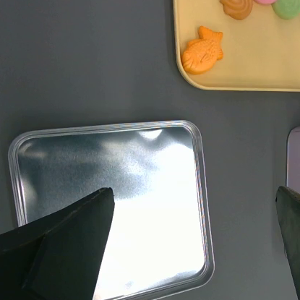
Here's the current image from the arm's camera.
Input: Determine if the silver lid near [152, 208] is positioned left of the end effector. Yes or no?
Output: yes
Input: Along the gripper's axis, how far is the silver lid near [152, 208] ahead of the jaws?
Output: roughly 0.072 m
